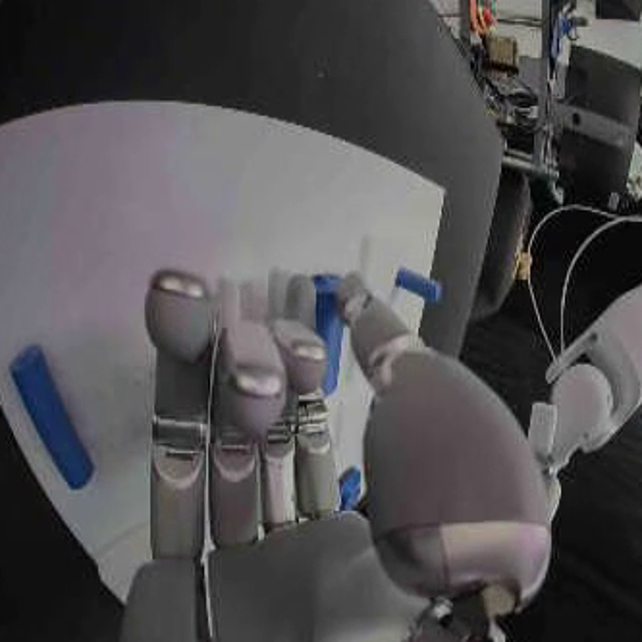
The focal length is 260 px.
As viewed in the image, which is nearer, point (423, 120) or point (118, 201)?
point (118, 201)

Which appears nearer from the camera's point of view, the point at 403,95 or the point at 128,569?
the point at 128,569

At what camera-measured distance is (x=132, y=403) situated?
100 mm

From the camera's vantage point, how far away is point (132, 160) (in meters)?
0.078

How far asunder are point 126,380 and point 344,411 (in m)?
0.186

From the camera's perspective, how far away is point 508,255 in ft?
3.600

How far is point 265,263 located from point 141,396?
3.20 inches

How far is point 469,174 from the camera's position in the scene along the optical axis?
12.96 inches

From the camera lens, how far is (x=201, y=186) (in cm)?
10.1

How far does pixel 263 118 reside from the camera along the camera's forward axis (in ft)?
0.364

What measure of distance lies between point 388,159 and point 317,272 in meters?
0.101

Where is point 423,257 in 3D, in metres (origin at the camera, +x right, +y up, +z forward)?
(0.112, 0.058, 0.271)

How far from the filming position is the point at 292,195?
0.440ft

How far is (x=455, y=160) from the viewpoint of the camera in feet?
0.926

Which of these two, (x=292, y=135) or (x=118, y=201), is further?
(x=292, y=135)

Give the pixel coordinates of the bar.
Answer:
[53, 413]

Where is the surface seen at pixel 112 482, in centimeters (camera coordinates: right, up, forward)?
(-10.9, -6.2, 9.7)

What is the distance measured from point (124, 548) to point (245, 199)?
17.4cm
